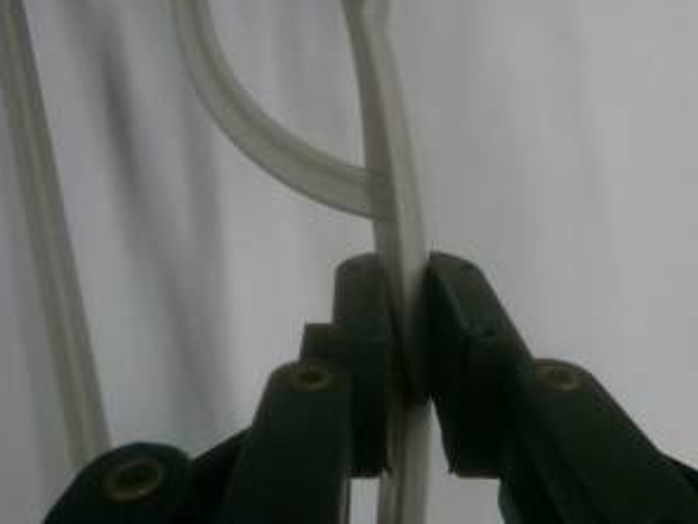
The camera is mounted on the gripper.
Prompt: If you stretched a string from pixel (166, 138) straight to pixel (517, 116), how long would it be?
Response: 16.3cm

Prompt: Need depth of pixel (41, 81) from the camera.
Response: 18.1cm

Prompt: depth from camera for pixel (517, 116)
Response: 24.9cm

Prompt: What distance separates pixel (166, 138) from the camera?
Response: 19.3cm

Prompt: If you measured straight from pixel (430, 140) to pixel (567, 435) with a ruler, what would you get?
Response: 19.1cm

